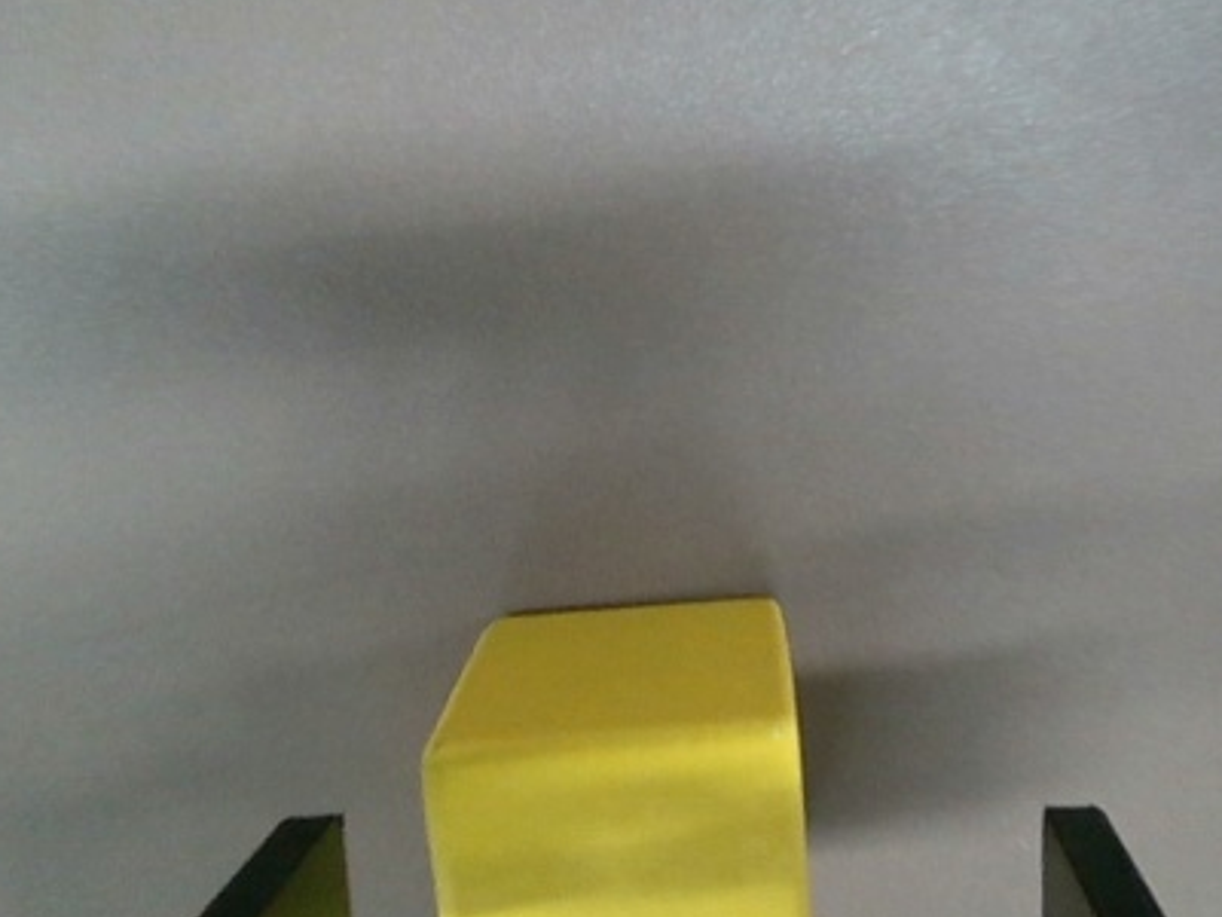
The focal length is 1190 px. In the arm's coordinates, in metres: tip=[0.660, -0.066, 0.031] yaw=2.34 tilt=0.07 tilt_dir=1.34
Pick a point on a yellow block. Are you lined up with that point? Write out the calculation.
Yellow block: at (615, 750)
Going straight down, the gripper lands at: (696, 832)
Offset right in the image ~ -0.010 m
Offset up in the image ~ 0.015 m
Image right, in the arm's axes = (cos(yaw), sin(yaw)) = (cos(2.34), sin(2.34)) = (-0.696, 0.718)
Image up, in the arm's axes = (-sin(yaw), cos(yaw)) = (-0.718, -0.696)
Move = offset right * image right + offset up * image up = -0.010 * (-0.696, 0.718) + 0.015 * (-0.718, -0.696) = (-0.004, -0.018) m
Target = tip + move = (0.660, -0.066) + (-0.004, -0.018) = (0.656, -0.084) m
Length of the move = sqrt((-0.004)**2 + (-0.018)**2) = 0.018 m
Lined up (within 0.02 m)? 0.018 < 0.02, so yes
